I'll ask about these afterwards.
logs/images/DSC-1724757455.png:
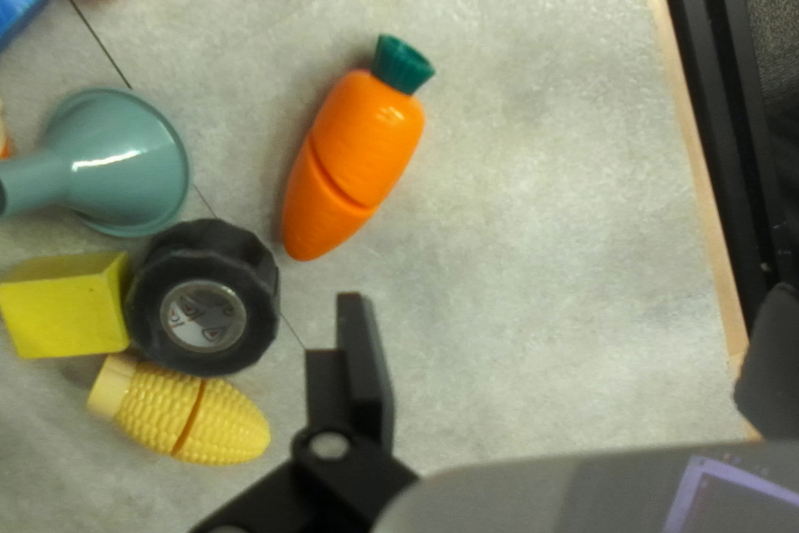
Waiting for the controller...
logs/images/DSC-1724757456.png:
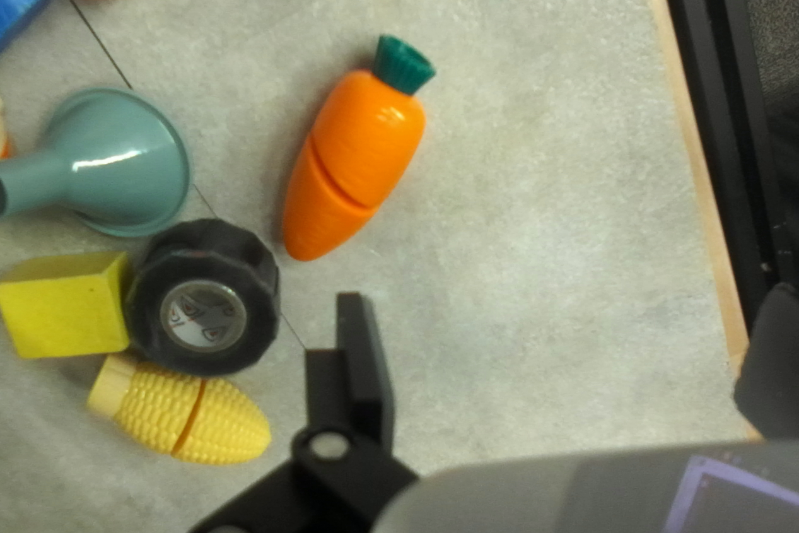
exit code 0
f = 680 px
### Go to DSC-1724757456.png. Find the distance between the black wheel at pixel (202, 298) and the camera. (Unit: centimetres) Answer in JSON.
{"estimate_cm": 24.4}

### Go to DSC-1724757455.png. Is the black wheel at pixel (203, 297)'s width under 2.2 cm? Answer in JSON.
{"estimate": false}

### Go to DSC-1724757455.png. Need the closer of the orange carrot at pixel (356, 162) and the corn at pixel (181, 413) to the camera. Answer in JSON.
{"estimate": "orange carrot"}

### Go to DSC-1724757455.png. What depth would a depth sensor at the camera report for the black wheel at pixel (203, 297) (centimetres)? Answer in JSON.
{"estimate_cm": 24.4}

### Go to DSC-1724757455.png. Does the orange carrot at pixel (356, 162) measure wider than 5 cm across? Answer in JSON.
{"estimate": false}

